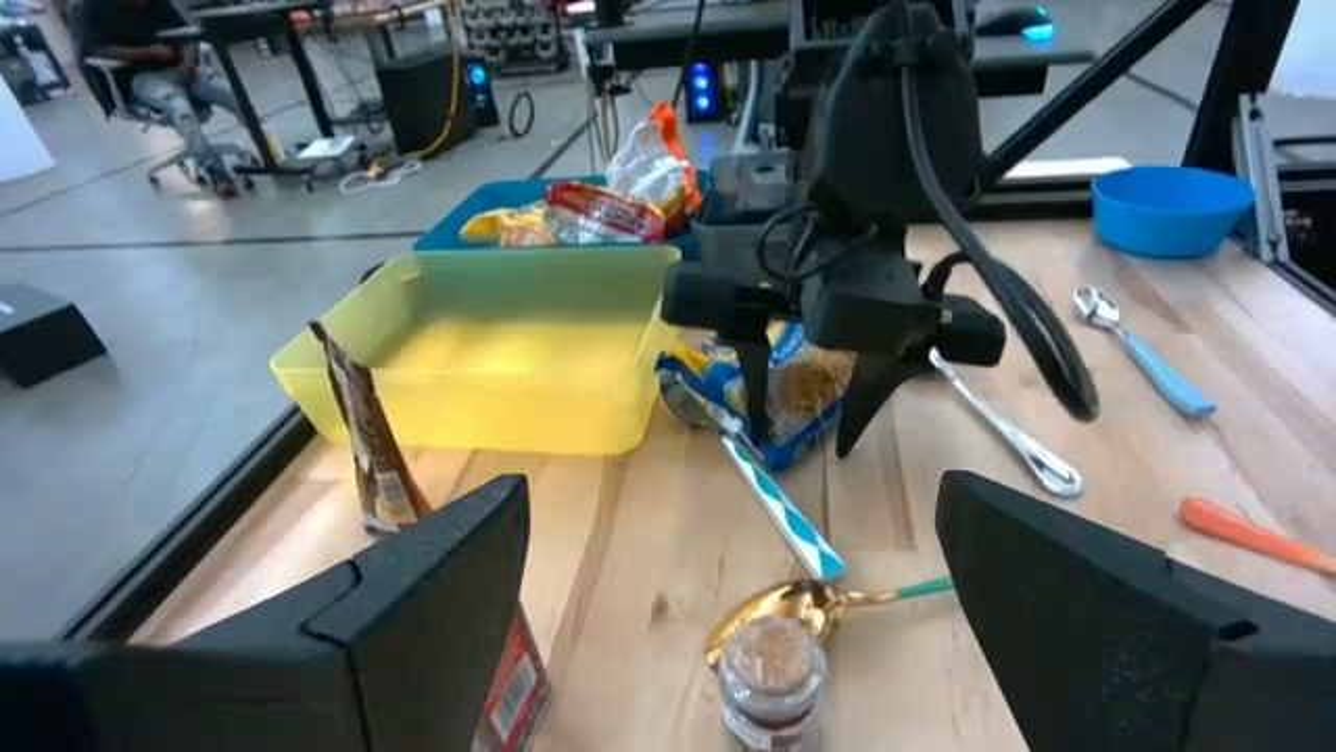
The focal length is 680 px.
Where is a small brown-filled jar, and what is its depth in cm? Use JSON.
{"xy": [773, 665], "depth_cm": 23.9}
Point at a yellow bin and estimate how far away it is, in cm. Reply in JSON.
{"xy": [508, 337], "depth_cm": 58.0}
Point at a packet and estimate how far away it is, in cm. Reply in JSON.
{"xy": [808, 368], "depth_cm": 43.9}
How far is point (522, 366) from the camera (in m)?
0.537
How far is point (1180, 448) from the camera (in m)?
0.386
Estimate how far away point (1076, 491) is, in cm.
36.4
